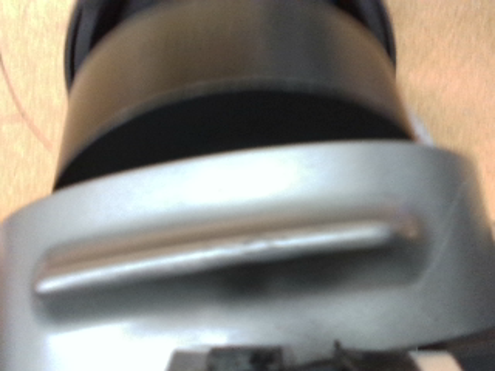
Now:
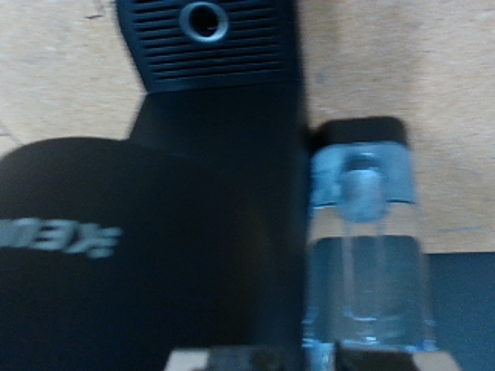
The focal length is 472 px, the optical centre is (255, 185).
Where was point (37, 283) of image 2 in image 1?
out of view
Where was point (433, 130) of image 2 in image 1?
[414, 87]
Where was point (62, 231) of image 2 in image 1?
out of view
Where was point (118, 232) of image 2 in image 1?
out of view
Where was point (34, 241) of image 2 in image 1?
out of view
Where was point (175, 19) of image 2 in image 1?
out of view
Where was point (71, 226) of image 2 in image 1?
out of view
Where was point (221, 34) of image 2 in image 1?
out of view
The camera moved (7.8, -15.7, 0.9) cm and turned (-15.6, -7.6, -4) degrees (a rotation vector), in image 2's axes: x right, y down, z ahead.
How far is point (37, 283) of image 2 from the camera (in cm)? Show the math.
In image 1: out of view, so can't triangulate
Depth ≈ 12.1 cm
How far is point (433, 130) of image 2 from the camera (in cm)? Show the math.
In image 1: (414, 87)
Lens distortion: small
Without the rotation = (414, 87) rotated by (15.6, 7.6, 4) degrees = (521, -54)
Parallax in y = -54 − 130 = -184 px
Pixels from centre = -54 − 185 = -239 px
Depth = (focal length × move down − pixels from centre × move ahead) ÷ parallax = (472 × (-15.7) − (-239) × 0.9) ÷ (-184) = (-7410.4 − (-215.1)) ÷ (-184) = -7195.3 ÷ (-184) = 39.1 cm
